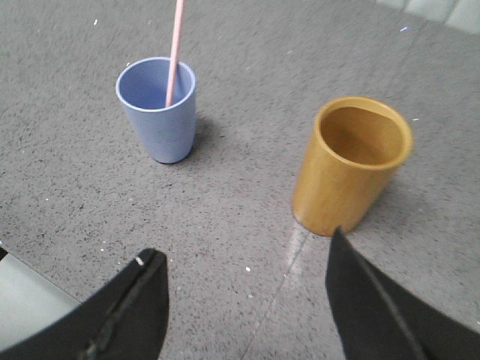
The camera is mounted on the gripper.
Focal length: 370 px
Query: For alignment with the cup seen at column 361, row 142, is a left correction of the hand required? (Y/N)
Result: N
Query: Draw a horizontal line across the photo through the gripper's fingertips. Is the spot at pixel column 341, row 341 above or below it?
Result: below
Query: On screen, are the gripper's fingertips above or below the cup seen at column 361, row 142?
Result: below
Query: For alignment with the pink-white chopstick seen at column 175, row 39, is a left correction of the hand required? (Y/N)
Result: Y
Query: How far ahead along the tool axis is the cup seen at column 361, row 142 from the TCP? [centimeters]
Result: ~25.3 centimeters
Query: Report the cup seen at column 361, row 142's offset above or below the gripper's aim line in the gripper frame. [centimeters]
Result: down by 3.1 centimeters
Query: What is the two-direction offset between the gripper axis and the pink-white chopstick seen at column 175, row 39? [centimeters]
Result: left by 6.7 centimeters, up by 6.4 centimeters
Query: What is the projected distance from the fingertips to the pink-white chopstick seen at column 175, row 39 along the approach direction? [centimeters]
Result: ~29.8 centimeters
